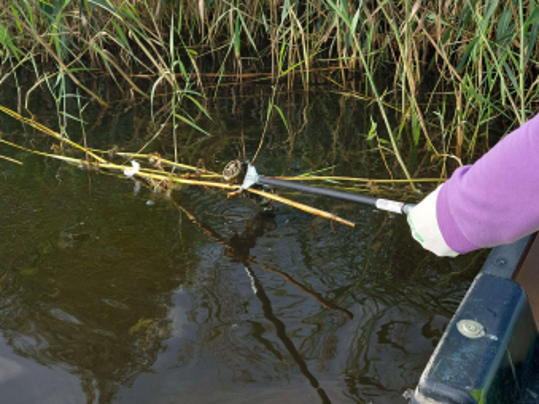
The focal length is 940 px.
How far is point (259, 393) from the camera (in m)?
1.771
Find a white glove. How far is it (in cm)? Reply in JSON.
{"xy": [428, 226], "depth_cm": 120.6}
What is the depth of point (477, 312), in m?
1.509
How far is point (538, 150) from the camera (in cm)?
100.2
